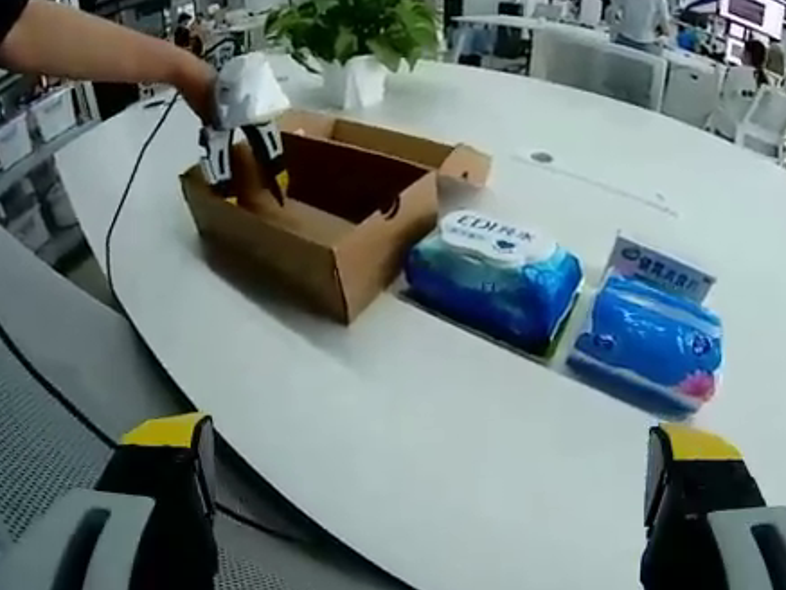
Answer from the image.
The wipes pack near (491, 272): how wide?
98 millimeters or so.

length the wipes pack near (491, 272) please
Looks like 144 millimeters.

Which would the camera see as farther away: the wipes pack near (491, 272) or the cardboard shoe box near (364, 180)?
My answer is the cardboard shoe box.

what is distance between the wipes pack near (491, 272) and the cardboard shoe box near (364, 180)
Around 207 millimeters.

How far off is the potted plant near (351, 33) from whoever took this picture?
The depth is 639 millimeters.

